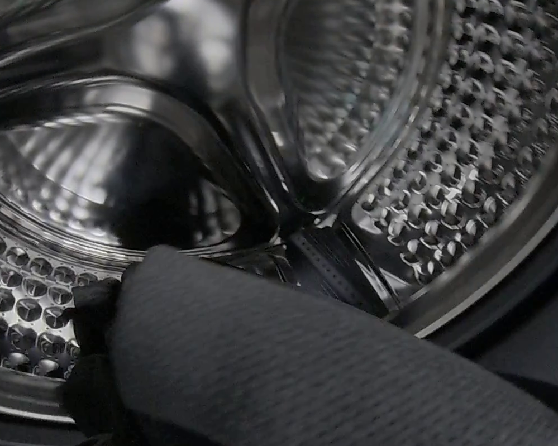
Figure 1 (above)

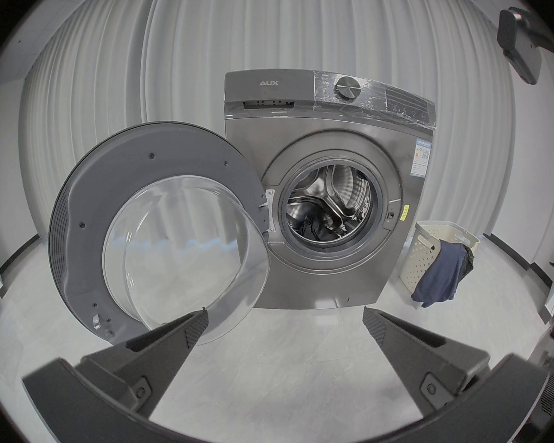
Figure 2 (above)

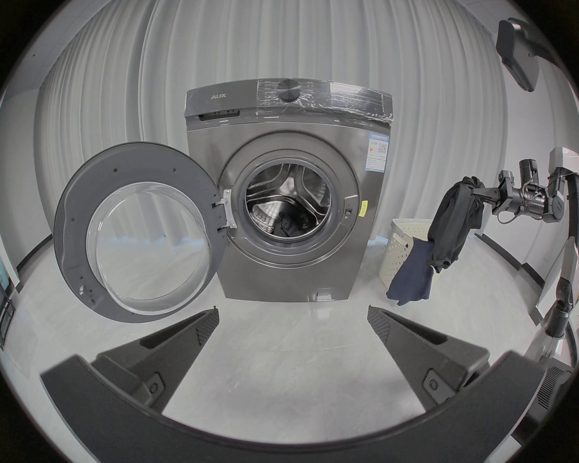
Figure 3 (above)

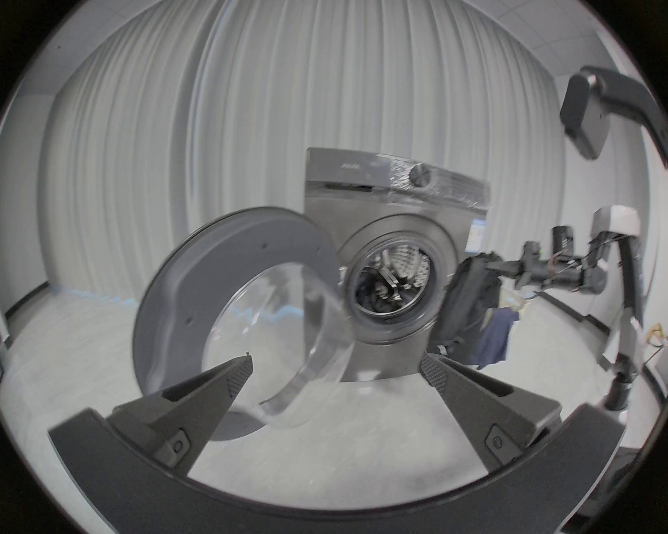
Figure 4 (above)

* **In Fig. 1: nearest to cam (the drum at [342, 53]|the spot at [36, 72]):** the spot at [36, 72]
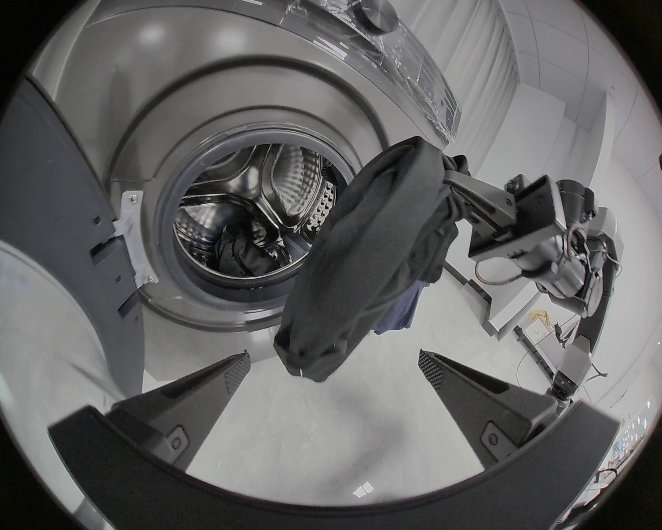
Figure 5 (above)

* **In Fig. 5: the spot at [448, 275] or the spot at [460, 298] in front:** the spot at [460, 298]
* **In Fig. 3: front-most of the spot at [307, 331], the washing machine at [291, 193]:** the spot at [307, 331]
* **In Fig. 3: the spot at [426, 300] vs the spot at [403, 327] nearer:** the spot at [403, 327]
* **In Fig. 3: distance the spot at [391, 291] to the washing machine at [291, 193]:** 0.670 m
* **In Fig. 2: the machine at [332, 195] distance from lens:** 0.726 m
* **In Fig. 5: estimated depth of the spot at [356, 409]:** 0.508 m
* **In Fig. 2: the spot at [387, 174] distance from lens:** 0.404 m
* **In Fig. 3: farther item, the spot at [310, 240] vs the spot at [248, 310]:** the spot at [248, 310]
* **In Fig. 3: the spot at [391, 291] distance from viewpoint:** 0.633 m
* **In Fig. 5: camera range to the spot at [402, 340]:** 0.860 m
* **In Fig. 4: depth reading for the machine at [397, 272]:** 0.865 m
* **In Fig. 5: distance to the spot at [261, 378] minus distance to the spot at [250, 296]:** 0.140 m
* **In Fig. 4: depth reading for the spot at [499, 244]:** 1.147 m
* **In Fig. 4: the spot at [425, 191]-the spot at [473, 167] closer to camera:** the spot at [425, 191]
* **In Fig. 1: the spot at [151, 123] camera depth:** 0.236 m
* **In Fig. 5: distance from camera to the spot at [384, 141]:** 0.231 m
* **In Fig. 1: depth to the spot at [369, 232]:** 0.344 m
